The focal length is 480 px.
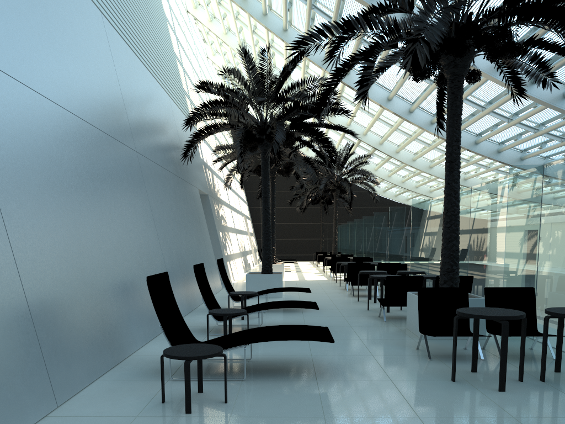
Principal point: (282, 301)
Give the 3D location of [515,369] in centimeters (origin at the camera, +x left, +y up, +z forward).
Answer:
(-278, -81, 574)

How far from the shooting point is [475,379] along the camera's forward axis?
210 inches

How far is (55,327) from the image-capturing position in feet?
15.5

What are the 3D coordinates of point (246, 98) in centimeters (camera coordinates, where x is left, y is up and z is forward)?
(101, 573, 1359)

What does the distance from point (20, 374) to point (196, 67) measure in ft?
72.8

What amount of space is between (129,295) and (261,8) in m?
15.9

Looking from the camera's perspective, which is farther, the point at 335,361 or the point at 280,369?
the point at 335,361

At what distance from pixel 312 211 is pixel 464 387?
3362cm

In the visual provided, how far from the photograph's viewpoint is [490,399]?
4.64m

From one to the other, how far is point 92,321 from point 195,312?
4.87 m

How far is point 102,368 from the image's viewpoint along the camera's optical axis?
5.56 metres

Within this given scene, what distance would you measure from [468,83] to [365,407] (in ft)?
20.7

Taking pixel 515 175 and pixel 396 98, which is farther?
pixel 396 98

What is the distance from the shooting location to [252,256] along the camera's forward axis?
30.6 m

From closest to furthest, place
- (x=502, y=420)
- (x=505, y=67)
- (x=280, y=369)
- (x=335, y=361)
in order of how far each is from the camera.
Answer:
(x=502, y=420)
(x=280, y=369)
(x=335, y=361)
(x=505, y=67)

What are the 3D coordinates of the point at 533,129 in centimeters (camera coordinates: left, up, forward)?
(-833, 570, 1595)

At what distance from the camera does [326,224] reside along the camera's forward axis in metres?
37.8

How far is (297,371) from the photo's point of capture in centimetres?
566

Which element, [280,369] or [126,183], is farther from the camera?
[126,183]

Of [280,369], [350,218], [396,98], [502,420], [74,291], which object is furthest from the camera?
[350,218]

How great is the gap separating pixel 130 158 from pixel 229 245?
37.4ft

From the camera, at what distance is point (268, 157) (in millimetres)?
13303

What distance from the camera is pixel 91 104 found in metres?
7.18
